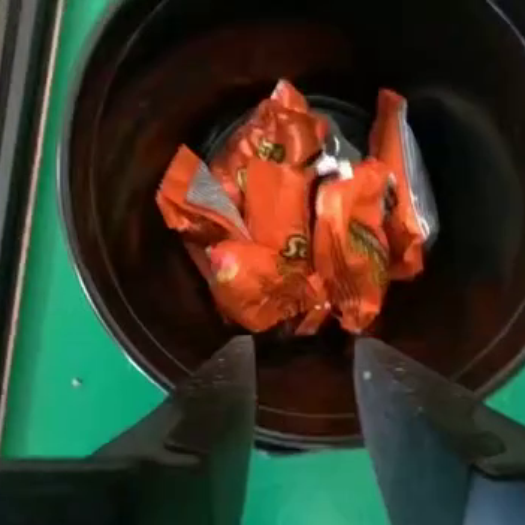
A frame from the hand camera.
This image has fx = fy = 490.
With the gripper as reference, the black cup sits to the left.
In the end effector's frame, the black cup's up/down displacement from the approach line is 6.8 cm up.
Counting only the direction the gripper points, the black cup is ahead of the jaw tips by 8.7 cm.
